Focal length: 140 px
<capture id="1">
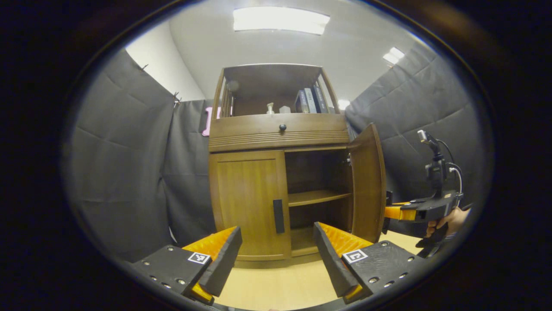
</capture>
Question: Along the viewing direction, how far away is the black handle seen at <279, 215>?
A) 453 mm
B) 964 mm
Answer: A

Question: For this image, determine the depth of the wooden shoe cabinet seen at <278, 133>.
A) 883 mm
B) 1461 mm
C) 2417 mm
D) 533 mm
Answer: D

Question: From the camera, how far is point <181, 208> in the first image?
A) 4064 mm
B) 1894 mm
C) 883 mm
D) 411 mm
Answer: C

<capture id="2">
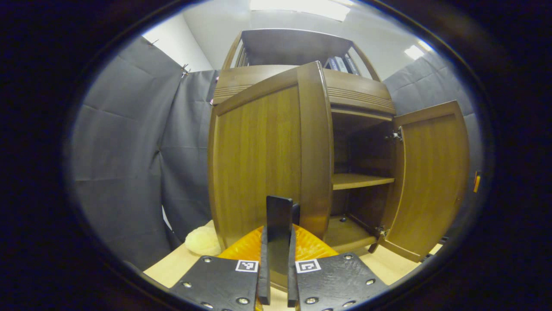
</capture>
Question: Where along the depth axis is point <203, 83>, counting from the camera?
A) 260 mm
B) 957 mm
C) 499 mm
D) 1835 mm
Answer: B

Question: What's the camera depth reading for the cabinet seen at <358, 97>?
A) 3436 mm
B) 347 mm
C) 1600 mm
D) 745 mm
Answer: B

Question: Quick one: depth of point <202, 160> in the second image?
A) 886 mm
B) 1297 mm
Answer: A

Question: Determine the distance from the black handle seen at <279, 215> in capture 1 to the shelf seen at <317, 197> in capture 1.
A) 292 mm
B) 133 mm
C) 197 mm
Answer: C

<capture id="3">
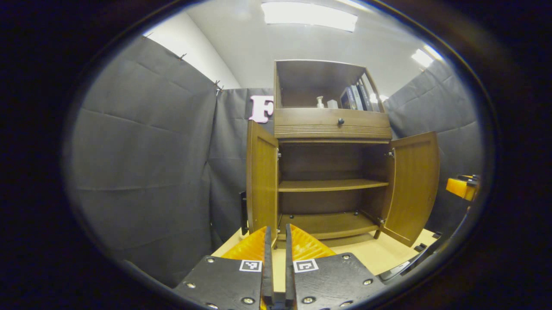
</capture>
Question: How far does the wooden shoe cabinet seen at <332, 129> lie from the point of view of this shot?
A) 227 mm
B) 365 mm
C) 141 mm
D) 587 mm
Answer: D

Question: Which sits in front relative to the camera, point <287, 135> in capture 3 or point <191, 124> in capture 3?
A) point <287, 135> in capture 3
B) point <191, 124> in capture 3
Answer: A

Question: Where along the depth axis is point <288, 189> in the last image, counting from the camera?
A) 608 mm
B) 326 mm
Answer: A

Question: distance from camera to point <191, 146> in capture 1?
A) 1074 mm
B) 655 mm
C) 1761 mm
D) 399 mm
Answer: A

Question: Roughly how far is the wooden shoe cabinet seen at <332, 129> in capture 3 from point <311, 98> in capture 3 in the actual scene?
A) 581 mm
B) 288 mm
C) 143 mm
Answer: A

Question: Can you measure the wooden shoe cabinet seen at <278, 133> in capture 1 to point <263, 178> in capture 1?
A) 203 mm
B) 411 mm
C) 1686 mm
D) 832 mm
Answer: A

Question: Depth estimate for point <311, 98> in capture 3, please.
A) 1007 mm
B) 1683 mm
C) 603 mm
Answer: A

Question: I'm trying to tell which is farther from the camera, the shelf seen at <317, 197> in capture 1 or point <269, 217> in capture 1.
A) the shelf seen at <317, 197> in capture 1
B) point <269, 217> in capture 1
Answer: A

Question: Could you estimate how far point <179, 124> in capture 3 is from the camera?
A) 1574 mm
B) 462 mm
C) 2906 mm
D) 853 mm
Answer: D

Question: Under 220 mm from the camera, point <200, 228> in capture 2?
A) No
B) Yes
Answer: A

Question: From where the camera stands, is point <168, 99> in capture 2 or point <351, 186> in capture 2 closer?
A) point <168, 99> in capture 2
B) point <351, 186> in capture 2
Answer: B

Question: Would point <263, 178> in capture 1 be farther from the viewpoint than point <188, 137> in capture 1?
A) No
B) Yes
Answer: A

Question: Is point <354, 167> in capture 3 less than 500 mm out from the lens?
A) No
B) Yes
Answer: A

